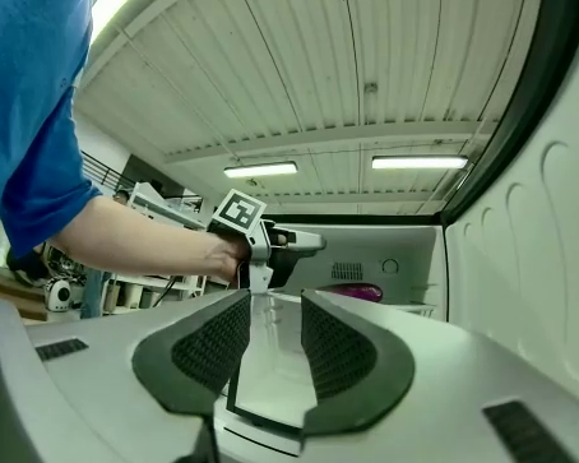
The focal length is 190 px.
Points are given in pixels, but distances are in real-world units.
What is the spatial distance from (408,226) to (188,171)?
4339 mm

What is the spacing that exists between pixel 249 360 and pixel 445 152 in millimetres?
3264

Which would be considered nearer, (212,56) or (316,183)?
(212,56)

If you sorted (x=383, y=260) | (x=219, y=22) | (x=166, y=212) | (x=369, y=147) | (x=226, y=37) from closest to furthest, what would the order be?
1. (x=383, y=260)
2. (x=219, y=22)
3. (x=226, y=37)
4. (x=369, y=147)
5. (x=166, y=212)

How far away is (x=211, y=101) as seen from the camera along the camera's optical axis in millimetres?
1852

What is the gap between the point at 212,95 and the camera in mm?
1753

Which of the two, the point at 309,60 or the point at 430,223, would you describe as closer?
the point at 430,223

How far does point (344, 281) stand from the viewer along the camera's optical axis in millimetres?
552

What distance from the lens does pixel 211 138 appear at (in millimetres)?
2554

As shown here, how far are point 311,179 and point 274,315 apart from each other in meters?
3.247

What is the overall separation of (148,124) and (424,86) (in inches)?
145.82

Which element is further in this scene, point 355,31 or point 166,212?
point 166,212

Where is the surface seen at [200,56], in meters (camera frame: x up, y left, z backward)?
(1.657, 0.853, -1.264)

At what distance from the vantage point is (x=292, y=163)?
8.023 feet

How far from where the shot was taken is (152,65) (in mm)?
1283

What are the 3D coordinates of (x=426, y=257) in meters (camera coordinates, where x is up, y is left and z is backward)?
(-0.064, -0.296, -0.377)

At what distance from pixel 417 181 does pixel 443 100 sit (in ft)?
6.114

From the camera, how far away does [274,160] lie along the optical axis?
2.975 m

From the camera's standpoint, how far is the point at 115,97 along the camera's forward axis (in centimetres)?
165.1

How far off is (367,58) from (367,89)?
356mm

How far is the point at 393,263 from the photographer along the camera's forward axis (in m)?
0.521

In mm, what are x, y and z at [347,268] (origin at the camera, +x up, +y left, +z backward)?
(-110, -169, -558)

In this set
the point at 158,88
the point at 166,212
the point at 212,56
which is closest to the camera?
the point at 212,56
